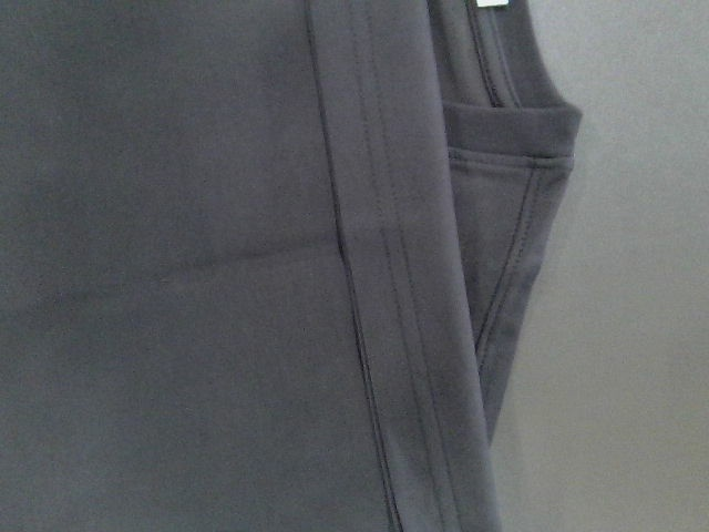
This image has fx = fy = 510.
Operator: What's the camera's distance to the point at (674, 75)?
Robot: 0.196 meters.
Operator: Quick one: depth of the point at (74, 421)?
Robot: 0.180 meters.
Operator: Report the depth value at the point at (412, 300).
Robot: 0.182 meters.
